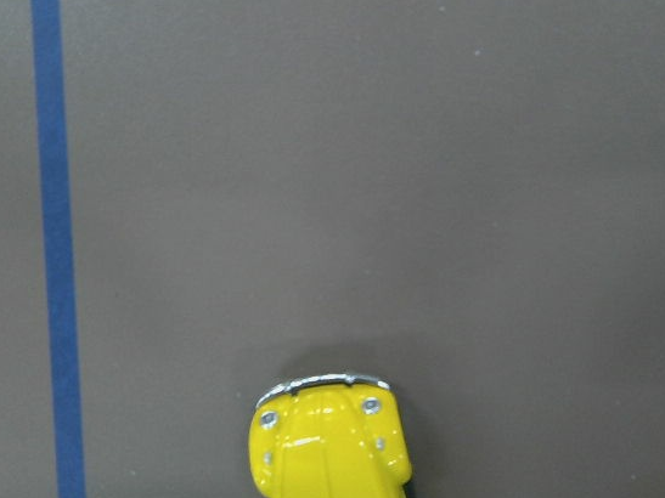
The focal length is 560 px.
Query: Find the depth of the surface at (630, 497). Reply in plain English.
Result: The surface at (630, 497) lies at roughly 0.181 meters from the camera.
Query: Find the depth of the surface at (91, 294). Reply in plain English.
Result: The surface at (91, 294) lies at roughly 0.193 meters from the camera.
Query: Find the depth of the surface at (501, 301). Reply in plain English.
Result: The surface at (501, 301) lies at roughly 0.181 meters from the camera.
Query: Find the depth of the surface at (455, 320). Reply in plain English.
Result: The surface at (455, 320) lies at roughly 0.183 meters from the camera.
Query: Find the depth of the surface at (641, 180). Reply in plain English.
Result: The surface at (641, 180) lies at roughly 0.174 meters from the camera.
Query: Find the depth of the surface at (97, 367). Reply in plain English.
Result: The surface at (97, 367) lies at roughly 0.195 meters from the camera.
